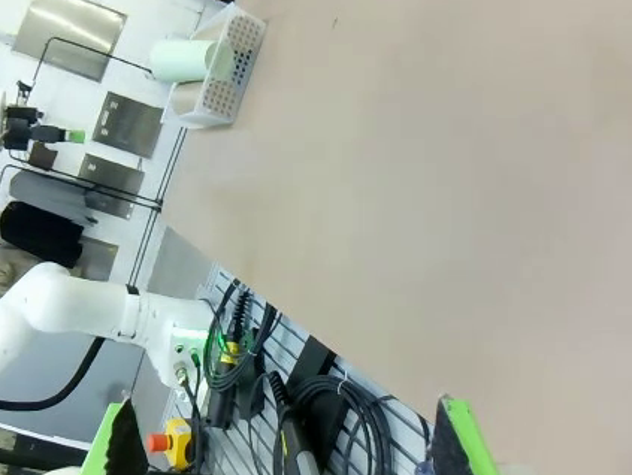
Of the basket at (229,63) and the point at (138,244), nearest the camera position is the basket at (229,63).
The distance between the camera and the point at (260,111) comes out to 0.80m.
For the point at (398,175) versus the point at (114,81), the deeper object is the point at (114,81).
